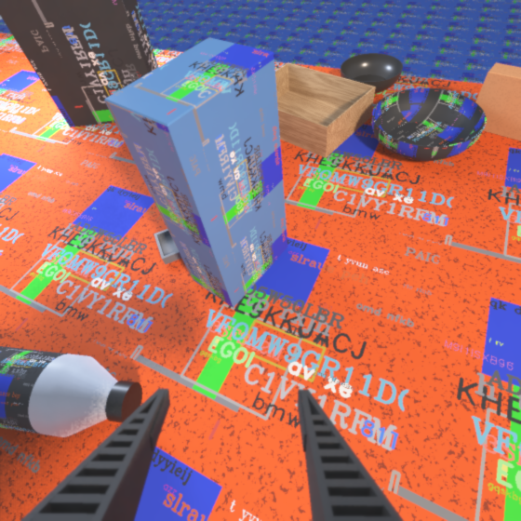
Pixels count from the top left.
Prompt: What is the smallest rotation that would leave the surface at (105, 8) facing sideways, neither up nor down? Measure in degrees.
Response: Approximately 0°.

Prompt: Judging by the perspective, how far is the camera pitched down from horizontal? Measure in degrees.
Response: Approximately 53°.

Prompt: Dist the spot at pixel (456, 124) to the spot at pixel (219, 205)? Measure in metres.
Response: Approximately 0.387 meters.

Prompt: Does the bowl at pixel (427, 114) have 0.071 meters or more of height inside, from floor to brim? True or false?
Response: False.

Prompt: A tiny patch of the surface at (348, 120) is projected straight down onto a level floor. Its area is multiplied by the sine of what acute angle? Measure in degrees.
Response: Approximately 0°.

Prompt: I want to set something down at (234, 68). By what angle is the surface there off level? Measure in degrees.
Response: Approximately 0°.

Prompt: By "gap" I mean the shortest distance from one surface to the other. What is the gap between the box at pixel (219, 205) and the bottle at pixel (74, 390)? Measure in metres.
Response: Approximately 0.104 meters.

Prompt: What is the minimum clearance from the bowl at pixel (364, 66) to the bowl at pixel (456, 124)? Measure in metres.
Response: Approximately 0.052 meters.

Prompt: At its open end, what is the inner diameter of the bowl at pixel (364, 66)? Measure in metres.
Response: Approximately 0.092 meters.

